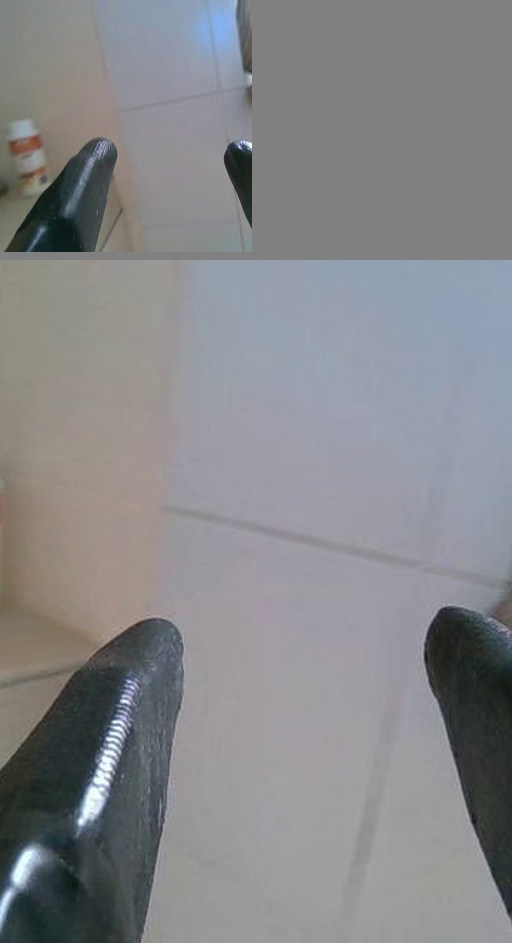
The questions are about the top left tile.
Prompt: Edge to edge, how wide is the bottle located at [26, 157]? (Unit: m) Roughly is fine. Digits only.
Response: 0.06

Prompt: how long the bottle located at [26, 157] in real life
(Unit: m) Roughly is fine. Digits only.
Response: 0.15

